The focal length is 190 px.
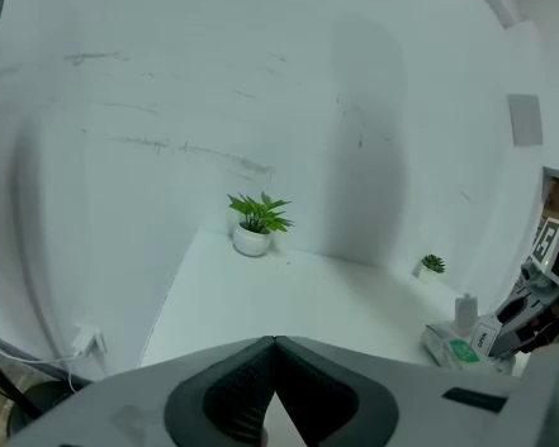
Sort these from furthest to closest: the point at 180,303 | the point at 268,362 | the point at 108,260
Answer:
1. the point at 108,260
2. the point at 180,303
3. the point at 268,362

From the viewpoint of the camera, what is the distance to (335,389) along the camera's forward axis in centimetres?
5.6

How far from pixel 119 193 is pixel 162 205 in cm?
8.4

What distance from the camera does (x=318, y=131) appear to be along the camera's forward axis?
1.108ft

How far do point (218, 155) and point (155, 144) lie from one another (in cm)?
10.9

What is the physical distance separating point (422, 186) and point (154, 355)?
592mm

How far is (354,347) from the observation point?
166 millimetres

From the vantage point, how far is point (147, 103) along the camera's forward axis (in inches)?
9.95

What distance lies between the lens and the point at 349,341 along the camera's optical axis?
0.173 metres

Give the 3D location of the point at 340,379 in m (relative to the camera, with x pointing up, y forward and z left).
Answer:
(-0.059, 0.058, -0.024)

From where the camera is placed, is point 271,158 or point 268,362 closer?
point 268,362

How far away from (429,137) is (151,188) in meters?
0.619

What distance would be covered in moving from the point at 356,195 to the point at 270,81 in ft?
0.894

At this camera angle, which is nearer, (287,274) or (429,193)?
(287,274)

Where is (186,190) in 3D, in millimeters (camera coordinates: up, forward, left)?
(59, 307, 158)

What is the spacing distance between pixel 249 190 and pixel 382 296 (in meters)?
0.303

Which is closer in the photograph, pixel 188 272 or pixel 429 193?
pixel 188 272

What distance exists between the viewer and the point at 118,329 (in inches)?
12.81

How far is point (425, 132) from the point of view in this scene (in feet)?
1.284

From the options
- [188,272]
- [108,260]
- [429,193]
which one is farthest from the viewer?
[429,193]

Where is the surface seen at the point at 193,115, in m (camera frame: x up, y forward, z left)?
(0.180, 0.279, 0.138)

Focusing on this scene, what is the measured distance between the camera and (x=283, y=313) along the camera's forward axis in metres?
0.189

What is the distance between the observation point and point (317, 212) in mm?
380
